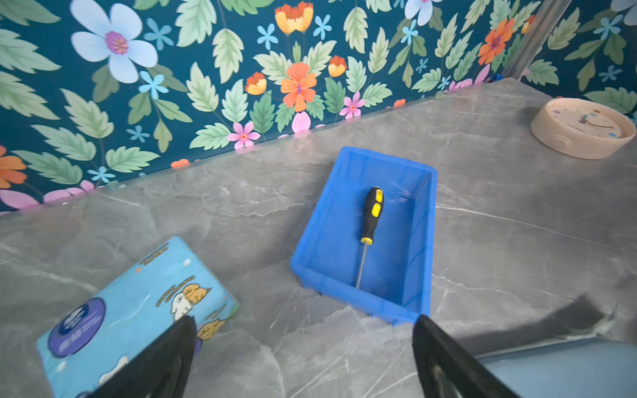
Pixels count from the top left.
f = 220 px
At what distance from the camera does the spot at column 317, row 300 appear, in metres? 0.262 metres
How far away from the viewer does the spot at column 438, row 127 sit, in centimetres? 47.9 centimetres
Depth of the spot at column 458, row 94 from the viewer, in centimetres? 56.8 centimetres
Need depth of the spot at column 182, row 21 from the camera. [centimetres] 31.7 centimetres
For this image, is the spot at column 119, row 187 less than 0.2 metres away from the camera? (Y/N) N
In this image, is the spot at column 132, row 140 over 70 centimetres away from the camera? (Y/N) N
